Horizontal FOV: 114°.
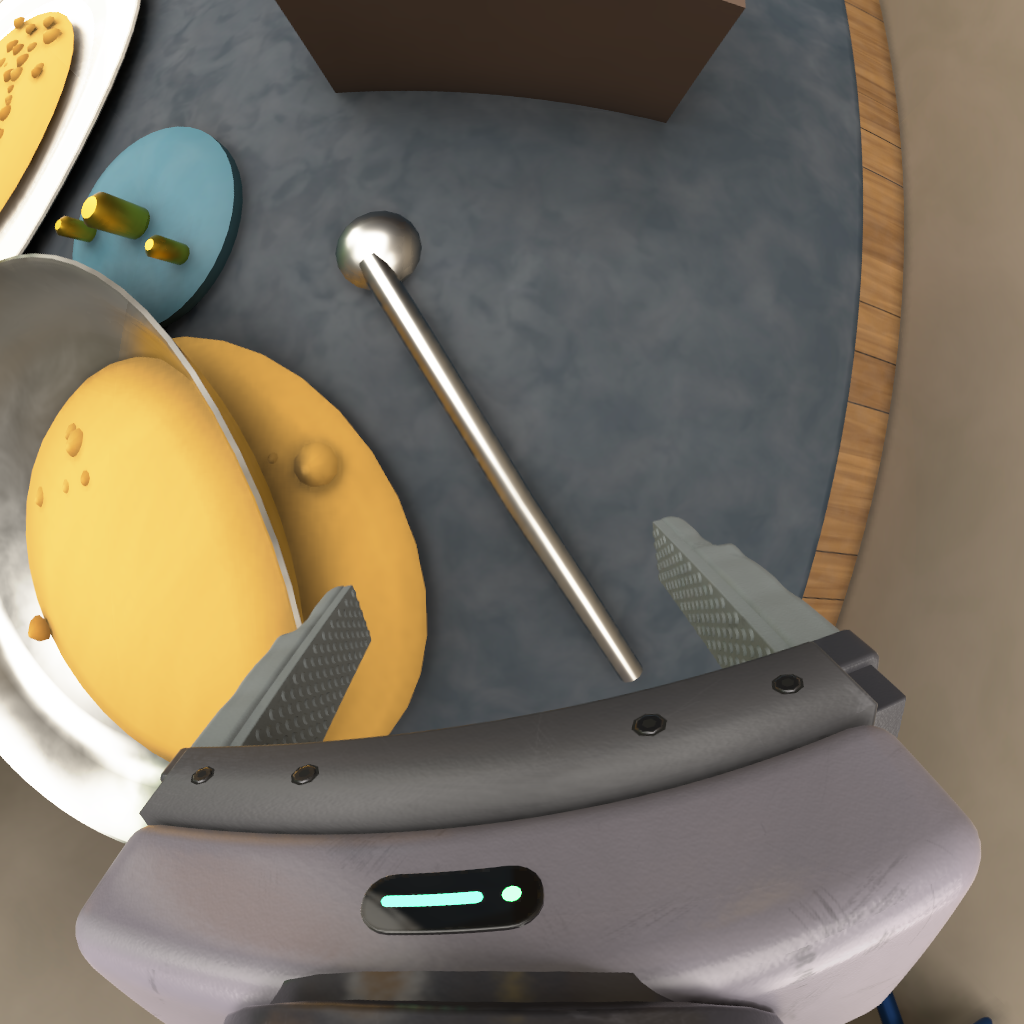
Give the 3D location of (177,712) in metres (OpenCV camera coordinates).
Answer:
(-0.248, 0.149, 0.306)

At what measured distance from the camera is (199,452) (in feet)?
0.905

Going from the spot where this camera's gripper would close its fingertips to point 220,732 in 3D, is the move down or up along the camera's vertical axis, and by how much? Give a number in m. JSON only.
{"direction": "down", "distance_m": 0.024}

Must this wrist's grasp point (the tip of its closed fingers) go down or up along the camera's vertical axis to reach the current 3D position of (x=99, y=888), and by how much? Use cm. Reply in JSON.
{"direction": "down", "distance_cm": 2.5}

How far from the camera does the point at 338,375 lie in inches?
12.90

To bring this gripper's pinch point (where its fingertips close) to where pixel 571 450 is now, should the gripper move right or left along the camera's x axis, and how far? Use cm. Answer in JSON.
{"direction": "right", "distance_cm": 4.2}

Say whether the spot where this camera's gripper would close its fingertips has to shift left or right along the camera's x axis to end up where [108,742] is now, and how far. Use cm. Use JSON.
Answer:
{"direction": "left", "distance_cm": 39.9}

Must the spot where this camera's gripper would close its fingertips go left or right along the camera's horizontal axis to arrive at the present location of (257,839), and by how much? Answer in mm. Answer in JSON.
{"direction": "left", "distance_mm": 31}

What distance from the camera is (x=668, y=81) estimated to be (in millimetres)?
228

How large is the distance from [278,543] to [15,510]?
0.373m

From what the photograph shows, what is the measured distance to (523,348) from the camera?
0.325 metres

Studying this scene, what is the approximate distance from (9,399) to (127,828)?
39.7 cm

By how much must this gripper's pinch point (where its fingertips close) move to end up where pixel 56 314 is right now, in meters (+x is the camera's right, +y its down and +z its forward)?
(-0.333, -0.171, 0.069)

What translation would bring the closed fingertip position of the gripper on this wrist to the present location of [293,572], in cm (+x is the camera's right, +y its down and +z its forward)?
(-12.4, 0.9, 9.4)

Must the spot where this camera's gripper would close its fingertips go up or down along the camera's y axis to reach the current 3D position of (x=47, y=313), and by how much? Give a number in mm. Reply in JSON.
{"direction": "up", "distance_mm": 173}

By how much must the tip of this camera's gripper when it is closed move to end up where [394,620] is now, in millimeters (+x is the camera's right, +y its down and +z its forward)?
(-75, 45, 143)

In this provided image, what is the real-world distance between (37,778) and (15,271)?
0.453 meters

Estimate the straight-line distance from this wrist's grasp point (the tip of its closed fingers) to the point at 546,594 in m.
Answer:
0.190

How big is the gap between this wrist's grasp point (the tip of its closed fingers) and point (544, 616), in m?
0.198

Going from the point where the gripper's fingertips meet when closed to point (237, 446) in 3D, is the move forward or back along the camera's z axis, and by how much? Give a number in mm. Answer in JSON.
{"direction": "forward", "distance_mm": 36}
